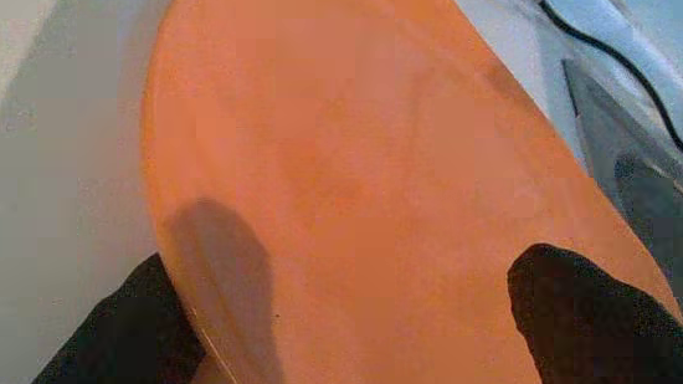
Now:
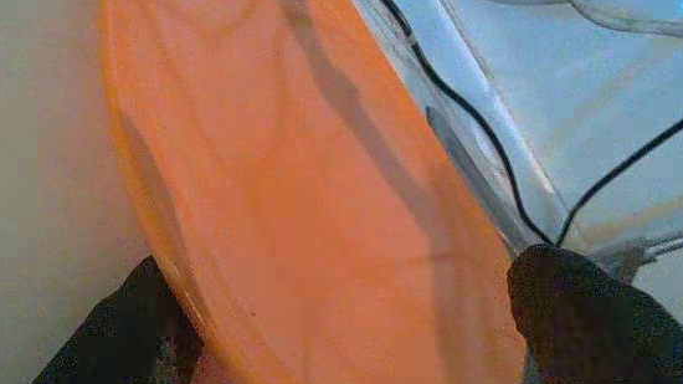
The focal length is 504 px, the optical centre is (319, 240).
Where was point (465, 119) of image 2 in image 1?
[602, 61]
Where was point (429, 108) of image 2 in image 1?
[564, 60]
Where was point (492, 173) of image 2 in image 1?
[638, 107]
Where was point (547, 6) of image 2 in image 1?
out of view
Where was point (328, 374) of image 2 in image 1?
hidden
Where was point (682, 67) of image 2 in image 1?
out of view
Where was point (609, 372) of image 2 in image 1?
on the gripper
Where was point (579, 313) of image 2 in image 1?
on the gripper
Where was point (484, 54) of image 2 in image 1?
out of view
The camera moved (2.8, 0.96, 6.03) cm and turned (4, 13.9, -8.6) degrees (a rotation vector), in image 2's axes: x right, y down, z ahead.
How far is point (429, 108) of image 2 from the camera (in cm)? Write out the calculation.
Match in image 1: (564, 60)
Lens distortion: small
Without the rotation = (564, 60) rotated by (-4, -13.9, 8.6) degrees = (442, 138)
Shift in y = 138 - 108 = 30 px
Pixels from centre = 138 - 240 = -102 px
Depth = (focal length · move down - pixels from centre · move ahead) / shift = (504 · 0.96 - (-102) · 6.03) / 30 = (483.84 - (-615.06)) / 30 = 1098.9 / 30 = 36.6 cm
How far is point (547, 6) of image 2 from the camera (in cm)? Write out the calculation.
Match in image 1: out of view, so can't triangulate
Depth ≈ 38.1 cm
